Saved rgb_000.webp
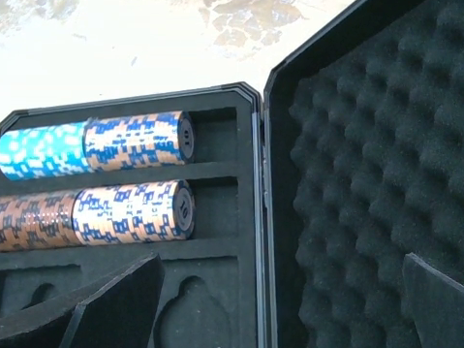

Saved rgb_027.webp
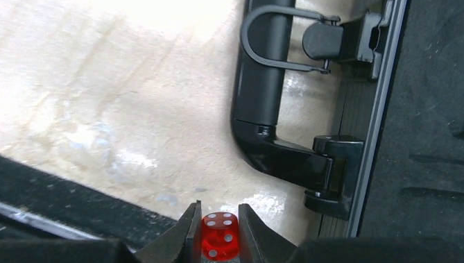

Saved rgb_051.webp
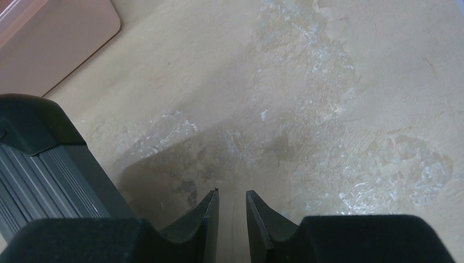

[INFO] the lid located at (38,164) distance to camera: 116 mm
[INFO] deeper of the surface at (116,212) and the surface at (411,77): The surface at (411,77)
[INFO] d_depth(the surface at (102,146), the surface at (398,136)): 85 mm
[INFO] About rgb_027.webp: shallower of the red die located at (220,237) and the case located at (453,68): The red die
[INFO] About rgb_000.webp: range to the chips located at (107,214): 280 mm
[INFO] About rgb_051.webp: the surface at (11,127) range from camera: 120 mm
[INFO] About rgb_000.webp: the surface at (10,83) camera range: 431 mm
